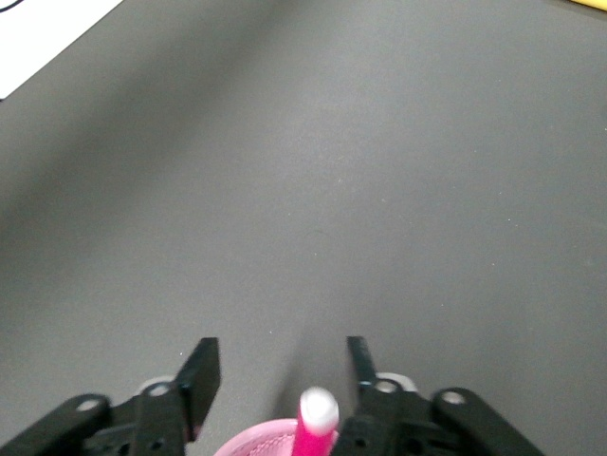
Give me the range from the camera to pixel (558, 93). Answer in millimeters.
415 mm
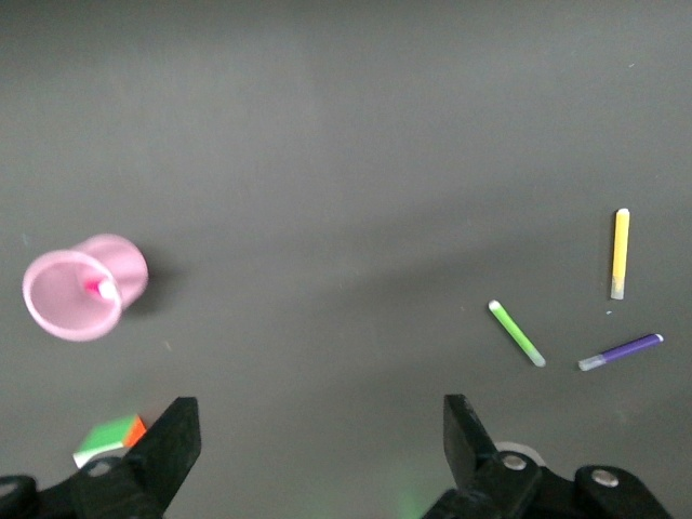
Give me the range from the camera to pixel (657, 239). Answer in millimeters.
598 mm
